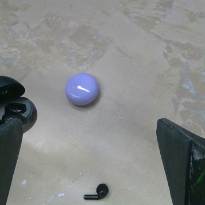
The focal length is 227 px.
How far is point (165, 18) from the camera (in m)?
0.38
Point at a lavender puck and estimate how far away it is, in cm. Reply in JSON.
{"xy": [82, 88], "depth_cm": 32.3}
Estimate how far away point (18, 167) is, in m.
0.31
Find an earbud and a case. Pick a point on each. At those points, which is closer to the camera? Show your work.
Earbud: at (97, 192), depth ≈ 27.7 cm
Case: at (1, 114), depth ≈ 16.8 cm
Depths: 16.8 < 27.7
Closer: case
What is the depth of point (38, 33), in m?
0.41
